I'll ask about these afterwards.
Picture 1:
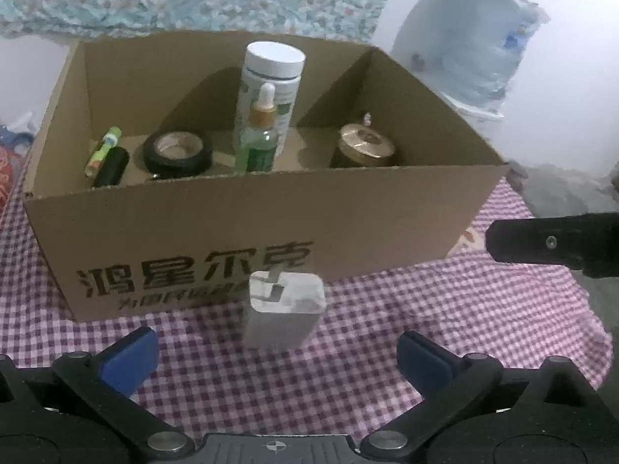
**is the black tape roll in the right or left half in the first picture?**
left

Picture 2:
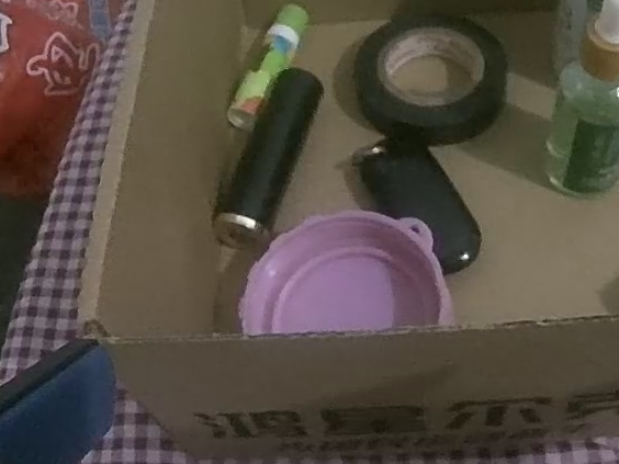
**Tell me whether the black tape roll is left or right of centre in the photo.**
right

